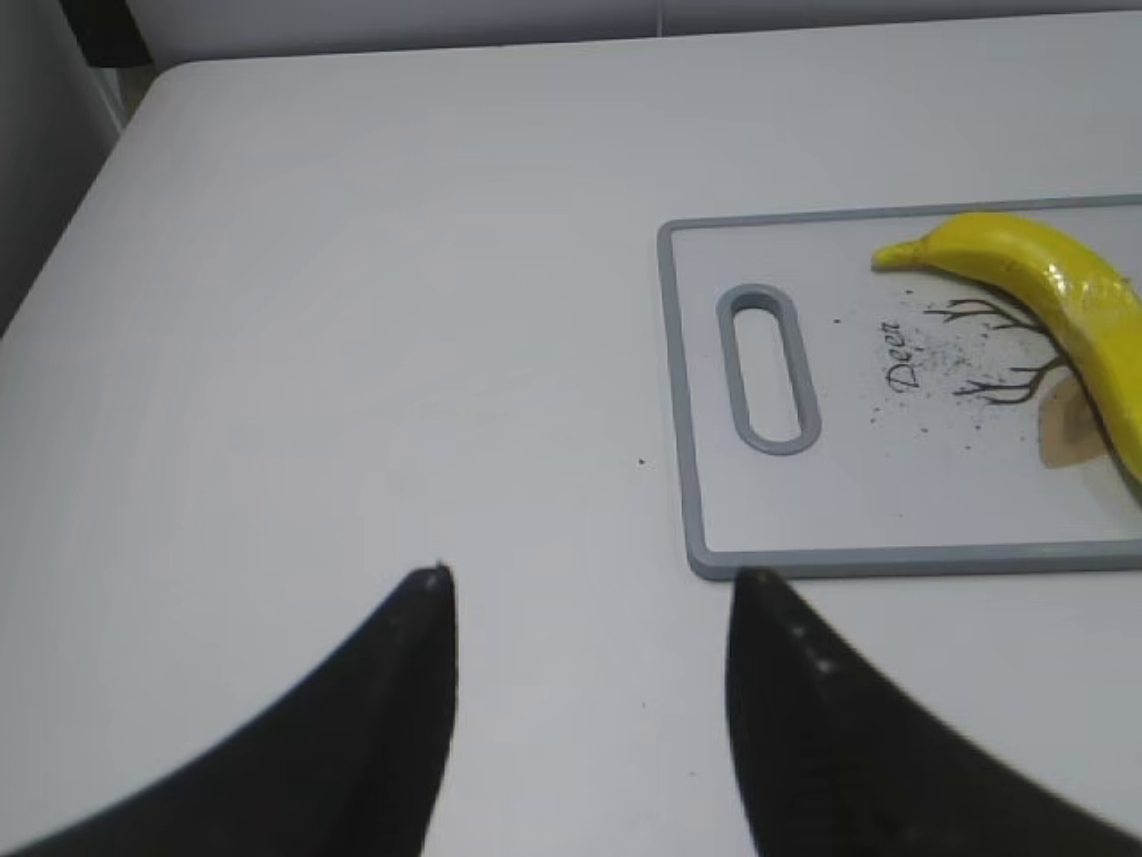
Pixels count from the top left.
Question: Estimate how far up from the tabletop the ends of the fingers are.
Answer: The tips are 22.3 centimetres up.

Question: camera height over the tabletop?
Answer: The camera is at 33.7 centimetres.

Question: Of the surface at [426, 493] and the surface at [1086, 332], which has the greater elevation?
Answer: The surface at [1086, 332] is higher.

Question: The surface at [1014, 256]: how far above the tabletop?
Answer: It's 3.1 centimetres up.

